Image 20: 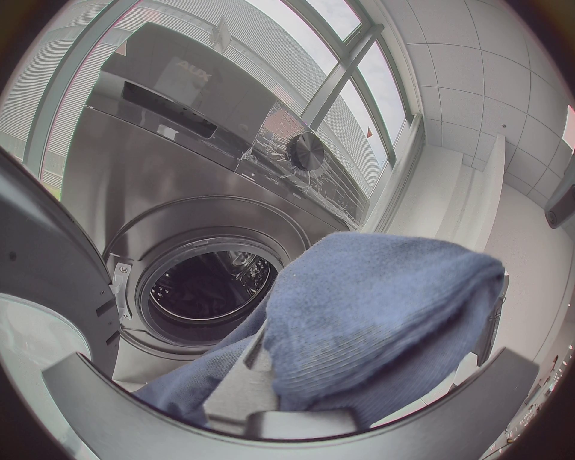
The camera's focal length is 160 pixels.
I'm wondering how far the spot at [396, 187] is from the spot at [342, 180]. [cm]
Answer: 195.4
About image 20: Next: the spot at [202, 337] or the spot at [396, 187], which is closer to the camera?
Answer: spot at [202, 337]
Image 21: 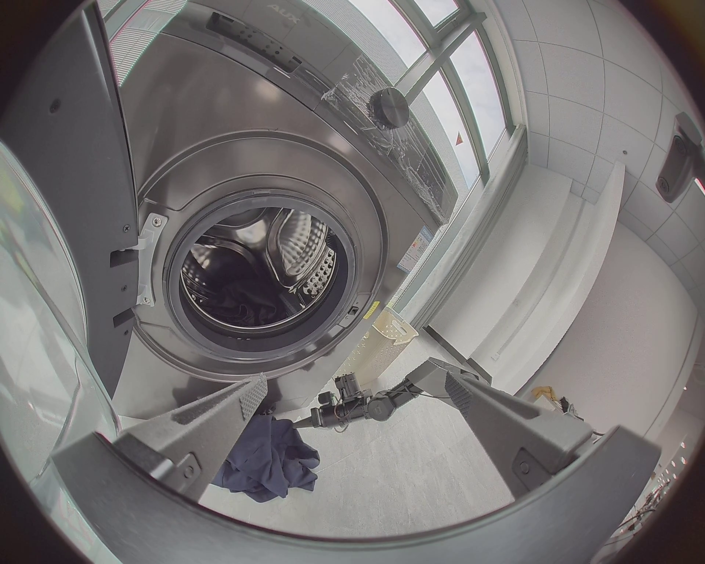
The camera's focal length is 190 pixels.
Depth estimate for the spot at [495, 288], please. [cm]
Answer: 194.2
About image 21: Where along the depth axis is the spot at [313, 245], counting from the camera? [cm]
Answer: 61.6
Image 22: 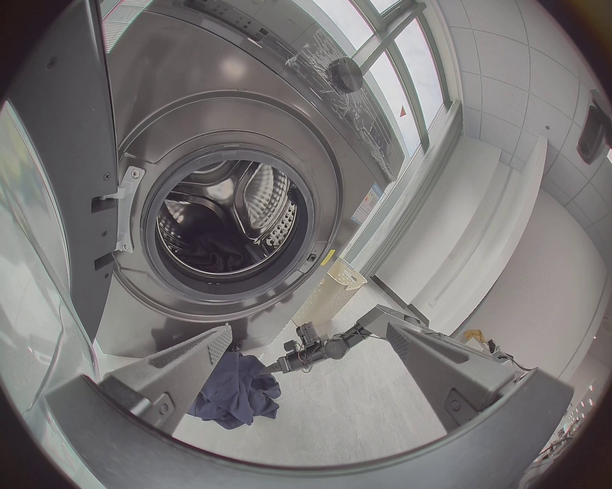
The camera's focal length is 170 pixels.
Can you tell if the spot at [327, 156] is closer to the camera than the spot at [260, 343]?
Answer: Yes.
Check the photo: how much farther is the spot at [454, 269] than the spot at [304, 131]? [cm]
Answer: 153.6
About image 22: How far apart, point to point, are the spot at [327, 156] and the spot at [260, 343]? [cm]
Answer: 64.4
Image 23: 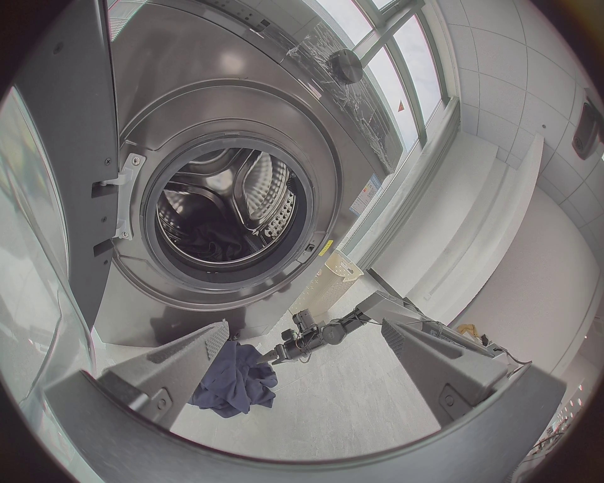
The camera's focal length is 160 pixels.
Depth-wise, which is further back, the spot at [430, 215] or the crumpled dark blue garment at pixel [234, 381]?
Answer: spot at [430, 215]
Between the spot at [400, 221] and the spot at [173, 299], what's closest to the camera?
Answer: spot at [173, 299]
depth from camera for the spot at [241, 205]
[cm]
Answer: 55.6
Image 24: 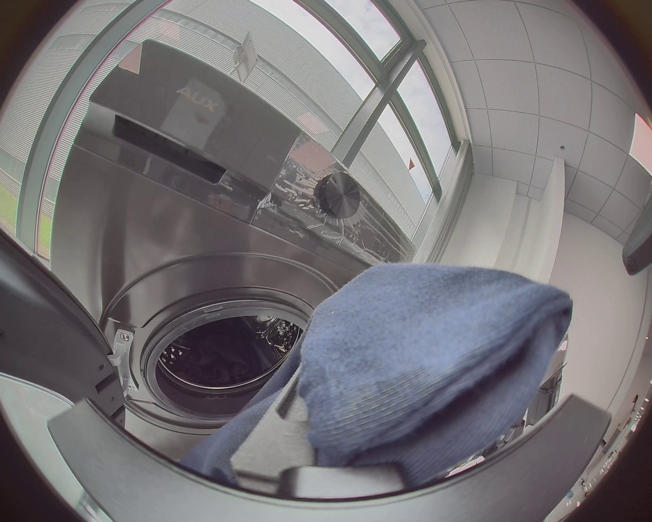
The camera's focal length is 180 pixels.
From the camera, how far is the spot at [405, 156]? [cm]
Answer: 140.7
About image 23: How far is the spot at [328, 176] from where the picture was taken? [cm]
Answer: 30.3
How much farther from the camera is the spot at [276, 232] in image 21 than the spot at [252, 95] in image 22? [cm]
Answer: 36.4
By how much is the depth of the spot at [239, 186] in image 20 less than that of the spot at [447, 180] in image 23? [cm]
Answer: 153.7
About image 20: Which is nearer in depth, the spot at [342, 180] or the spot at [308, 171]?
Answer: spot at [308, 171]
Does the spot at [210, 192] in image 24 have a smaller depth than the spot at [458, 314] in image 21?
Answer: Yes.
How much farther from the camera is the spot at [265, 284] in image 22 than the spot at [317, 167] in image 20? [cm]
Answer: 15.6
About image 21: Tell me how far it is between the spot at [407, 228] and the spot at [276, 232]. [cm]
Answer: 36.8
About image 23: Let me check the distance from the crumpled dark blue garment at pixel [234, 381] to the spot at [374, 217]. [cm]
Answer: 199.9
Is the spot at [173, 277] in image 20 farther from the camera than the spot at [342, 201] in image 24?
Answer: Yes.
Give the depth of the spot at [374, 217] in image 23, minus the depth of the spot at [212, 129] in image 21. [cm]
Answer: 174.7
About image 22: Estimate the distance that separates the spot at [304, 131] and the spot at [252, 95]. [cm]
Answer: 9.2
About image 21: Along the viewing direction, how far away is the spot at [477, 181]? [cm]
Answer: 172.7
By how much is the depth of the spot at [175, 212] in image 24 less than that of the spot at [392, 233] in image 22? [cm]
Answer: 176.4
